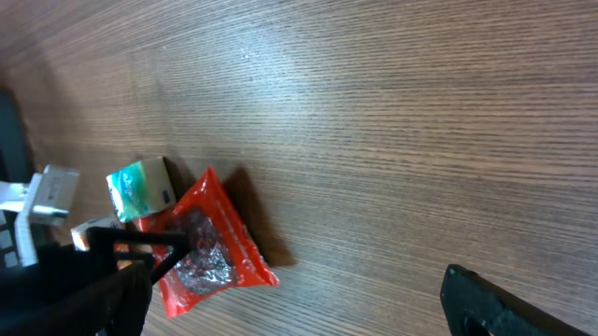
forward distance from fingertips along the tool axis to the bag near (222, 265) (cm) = 12
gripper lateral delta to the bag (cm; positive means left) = 6
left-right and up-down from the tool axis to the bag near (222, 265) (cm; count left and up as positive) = (6, -11)
